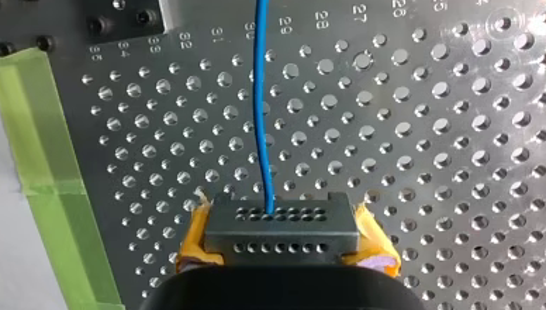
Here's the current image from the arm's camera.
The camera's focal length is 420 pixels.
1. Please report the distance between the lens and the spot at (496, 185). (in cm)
~24.0 centimeters
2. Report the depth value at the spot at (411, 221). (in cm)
~25.9 centimeters
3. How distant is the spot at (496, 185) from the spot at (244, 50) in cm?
~16.2 centimeters
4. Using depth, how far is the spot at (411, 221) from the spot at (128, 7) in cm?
~20.9 centimeters
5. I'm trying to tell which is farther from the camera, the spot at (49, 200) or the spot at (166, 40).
the spot at (49, 200)
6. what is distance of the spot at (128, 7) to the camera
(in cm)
~24.5 centimeters
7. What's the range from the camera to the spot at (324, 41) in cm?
~23.4 centimeters
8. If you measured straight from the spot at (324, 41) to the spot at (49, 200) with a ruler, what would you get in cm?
~22.4 centimeters
